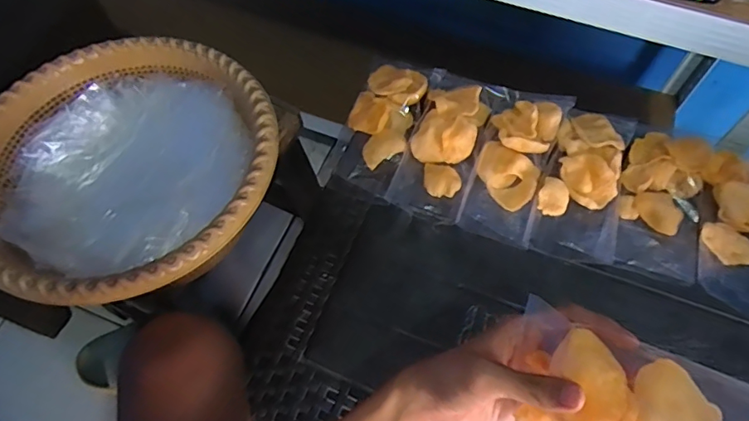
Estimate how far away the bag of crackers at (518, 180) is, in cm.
56.9
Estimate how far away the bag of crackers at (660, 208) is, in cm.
55.0
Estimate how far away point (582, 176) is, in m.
0.542
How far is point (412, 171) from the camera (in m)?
0.573
